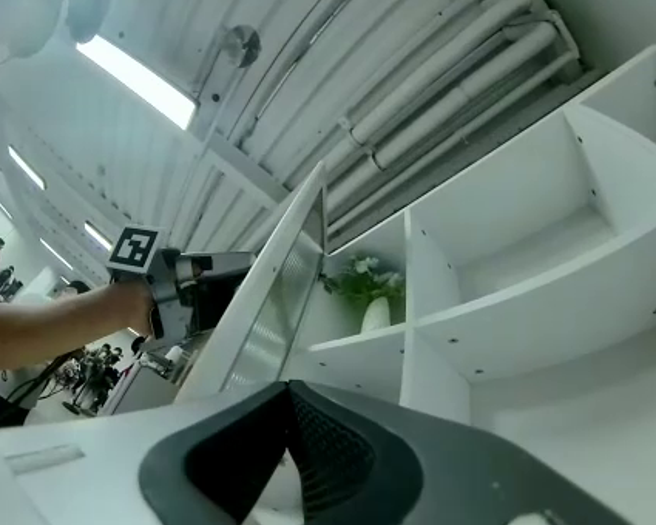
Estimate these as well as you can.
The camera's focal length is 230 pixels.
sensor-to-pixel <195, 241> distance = 2441 millimetres
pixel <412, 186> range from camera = 1185 millimetres
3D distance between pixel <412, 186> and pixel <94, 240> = 4827 millimetres
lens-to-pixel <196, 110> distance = 1057 millimetres
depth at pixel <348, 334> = 624 millimetres
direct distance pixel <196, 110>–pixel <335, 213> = 1003 millimetres
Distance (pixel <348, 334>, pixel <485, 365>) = 351 millimetres
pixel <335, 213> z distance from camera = 1353 millimetres
